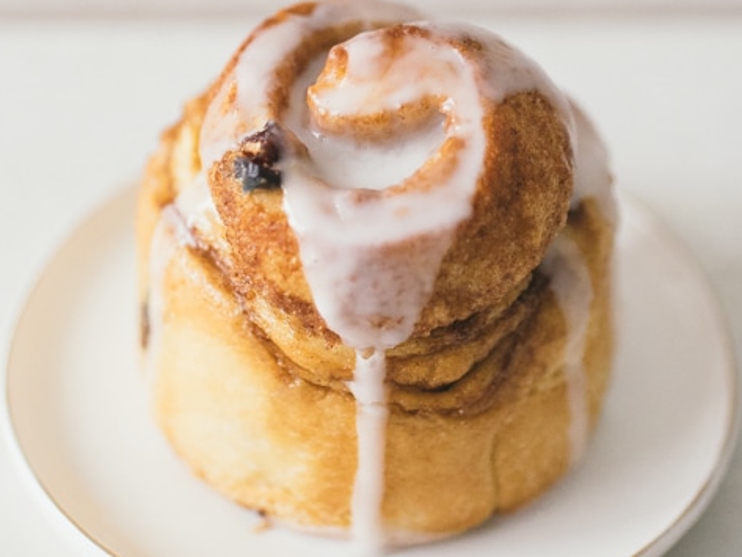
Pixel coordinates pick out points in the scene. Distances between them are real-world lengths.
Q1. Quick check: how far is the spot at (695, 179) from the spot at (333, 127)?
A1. 168 millimetres.

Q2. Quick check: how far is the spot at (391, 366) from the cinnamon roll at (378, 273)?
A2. 25 millimetres.

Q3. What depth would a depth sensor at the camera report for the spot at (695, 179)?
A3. 540 millimetres.

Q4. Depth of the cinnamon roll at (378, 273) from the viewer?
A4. 381 millimetres.

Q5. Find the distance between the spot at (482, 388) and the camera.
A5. 407 millimetres.

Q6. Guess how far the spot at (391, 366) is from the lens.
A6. 396 millimetres.

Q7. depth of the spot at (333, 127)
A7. 399 millimetres.

